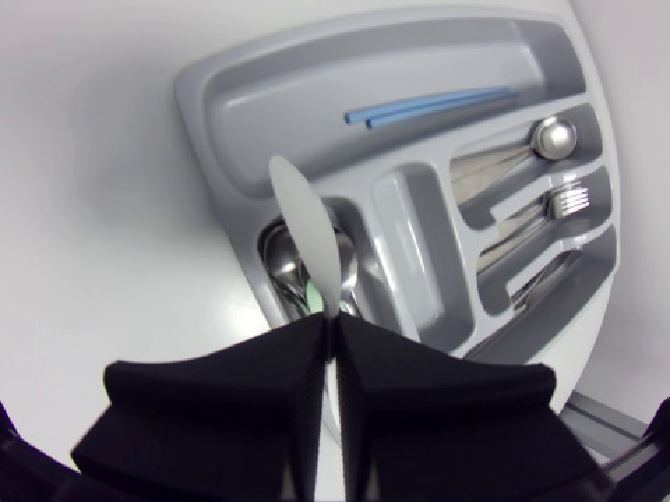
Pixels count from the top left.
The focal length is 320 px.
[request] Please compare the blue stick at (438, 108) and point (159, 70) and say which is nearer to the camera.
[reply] point (159, 70)
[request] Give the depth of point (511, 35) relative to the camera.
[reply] 8.4 inches
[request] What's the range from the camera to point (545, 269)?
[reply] 10.7 inches
